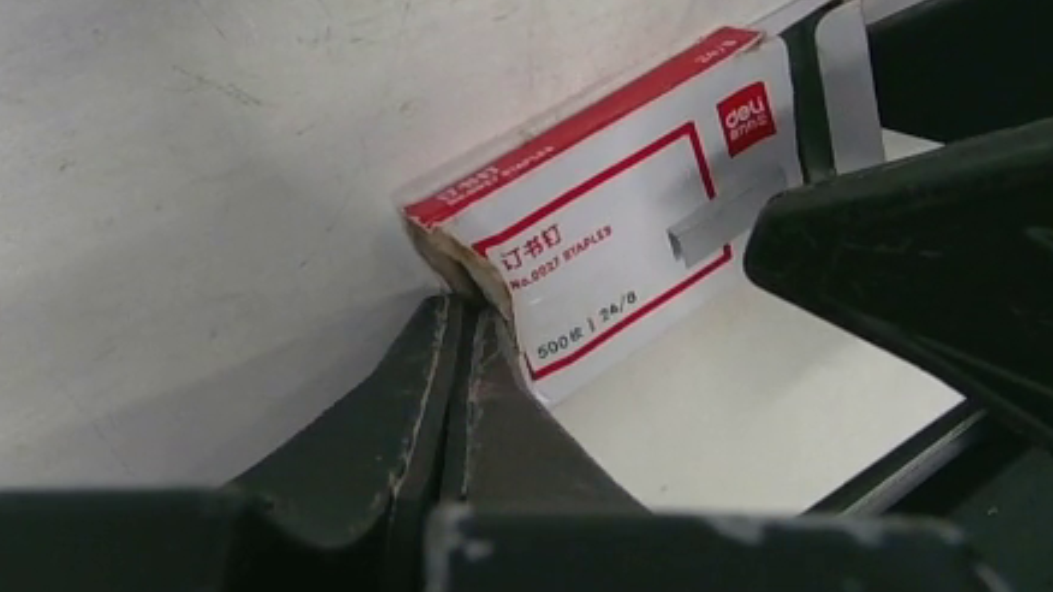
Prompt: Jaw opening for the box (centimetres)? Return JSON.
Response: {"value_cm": 3.8}

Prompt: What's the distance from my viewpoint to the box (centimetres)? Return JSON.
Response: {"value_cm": 14.7}

